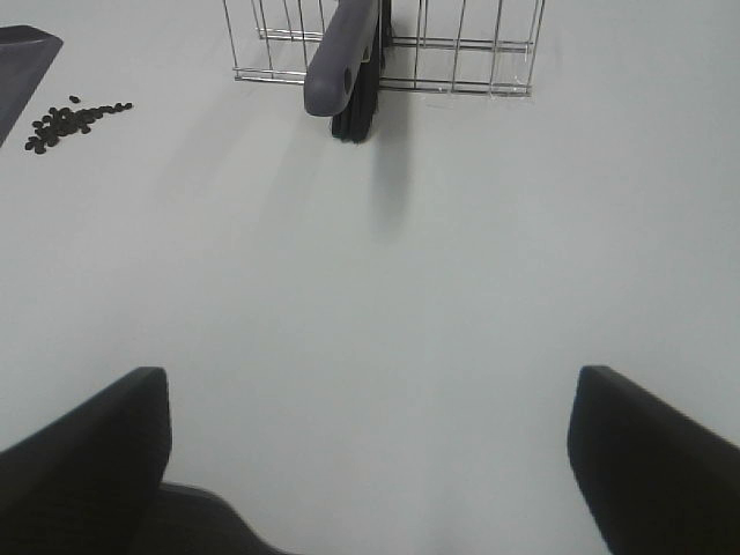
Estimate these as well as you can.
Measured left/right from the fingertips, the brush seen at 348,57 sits 8 millimetres left.
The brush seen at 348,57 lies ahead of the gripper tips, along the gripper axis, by 296 millimetres.
